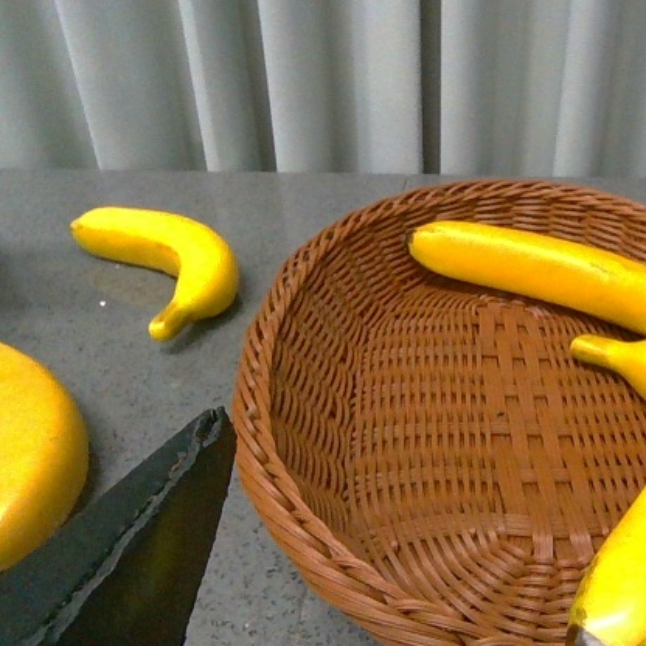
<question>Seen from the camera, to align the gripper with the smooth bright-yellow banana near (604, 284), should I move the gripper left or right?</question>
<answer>right</answer>
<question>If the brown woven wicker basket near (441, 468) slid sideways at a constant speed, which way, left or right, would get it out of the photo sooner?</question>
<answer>right</answer>
